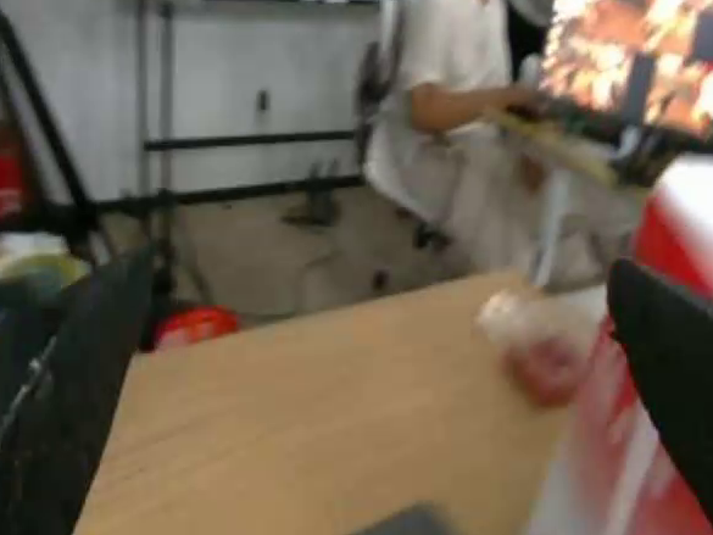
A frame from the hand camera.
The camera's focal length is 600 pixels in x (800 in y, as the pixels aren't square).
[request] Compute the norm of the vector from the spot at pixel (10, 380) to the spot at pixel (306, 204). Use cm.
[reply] 354.7 cm
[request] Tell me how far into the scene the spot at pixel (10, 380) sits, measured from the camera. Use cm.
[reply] 8.6 cm
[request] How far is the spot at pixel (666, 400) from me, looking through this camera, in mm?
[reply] 108 mm
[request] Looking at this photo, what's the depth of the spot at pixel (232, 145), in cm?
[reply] 339.4 cm
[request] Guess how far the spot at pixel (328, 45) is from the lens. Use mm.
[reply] 3648 mm
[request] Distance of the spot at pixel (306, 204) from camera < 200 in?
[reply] yep
